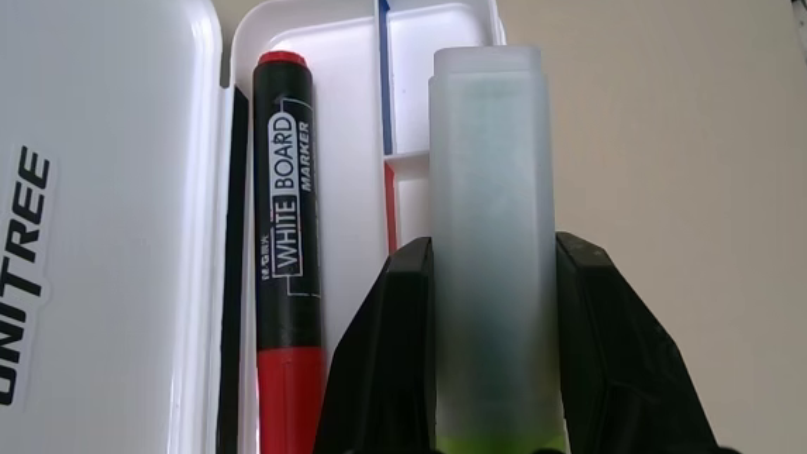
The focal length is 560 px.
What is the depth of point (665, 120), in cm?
16.5
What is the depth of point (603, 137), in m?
0.166
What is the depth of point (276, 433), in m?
0.139
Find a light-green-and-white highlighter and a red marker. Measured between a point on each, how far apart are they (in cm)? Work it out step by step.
Light-green-and-white highlighter: pixel (488, 275), depth ≈ 10.4 cm
Red marker: pixel (285, 317), depth ≈ 14.7 cm
Difference across the image ≈ 5.3 cm
Depth difference = 14.7 − 10.4 = 4.3 cm
Distance = √(difference across the image² + depth difference²) = √(5.3² + 4.3²) = 6.8 cm
